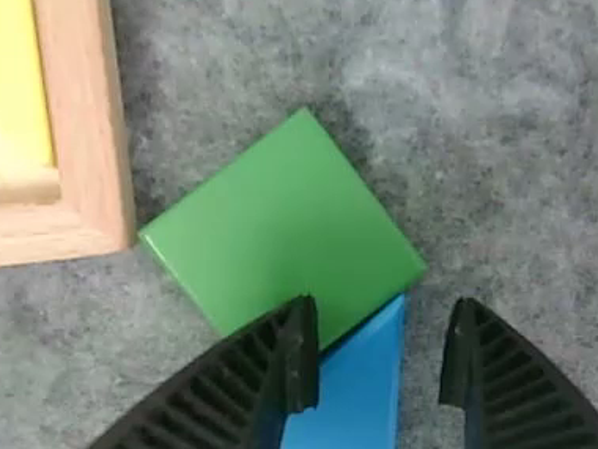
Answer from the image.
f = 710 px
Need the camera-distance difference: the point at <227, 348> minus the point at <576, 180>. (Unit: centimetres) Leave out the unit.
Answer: -2.1
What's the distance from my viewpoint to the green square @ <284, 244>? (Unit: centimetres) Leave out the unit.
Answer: 12.1
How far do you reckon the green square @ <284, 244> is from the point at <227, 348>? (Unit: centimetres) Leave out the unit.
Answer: 2.3
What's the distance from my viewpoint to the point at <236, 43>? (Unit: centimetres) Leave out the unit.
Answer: 12.6
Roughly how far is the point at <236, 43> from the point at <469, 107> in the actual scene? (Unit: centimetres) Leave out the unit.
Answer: 4.3
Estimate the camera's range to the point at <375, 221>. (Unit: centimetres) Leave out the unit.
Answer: 12.0
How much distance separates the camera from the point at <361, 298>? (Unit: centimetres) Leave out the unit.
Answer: 12.2
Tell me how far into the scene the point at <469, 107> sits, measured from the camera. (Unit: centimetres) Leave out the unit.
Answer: 12.6
